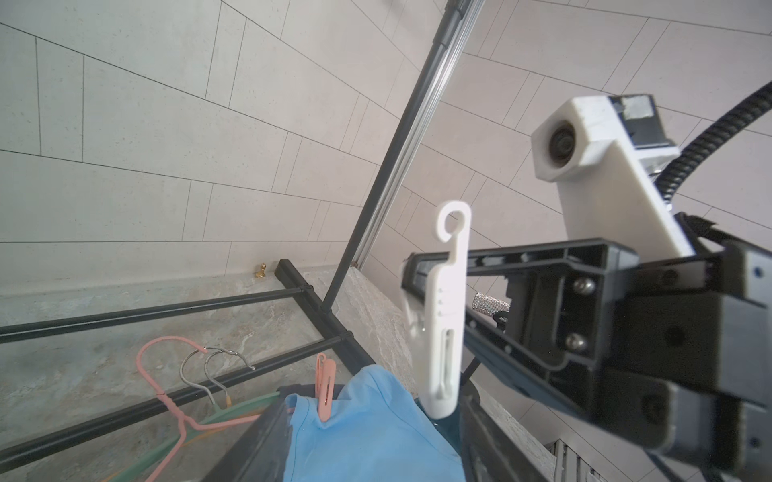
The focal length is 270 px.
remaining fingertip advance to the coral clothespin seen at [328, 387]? Roughly 15.7 centimeters
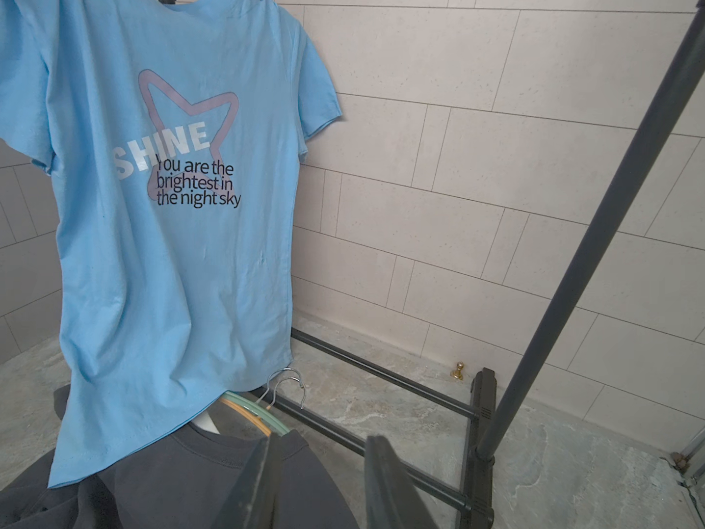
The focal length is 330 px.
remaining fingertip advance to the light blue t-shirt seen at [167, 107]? Roughly 37.2 centimeters
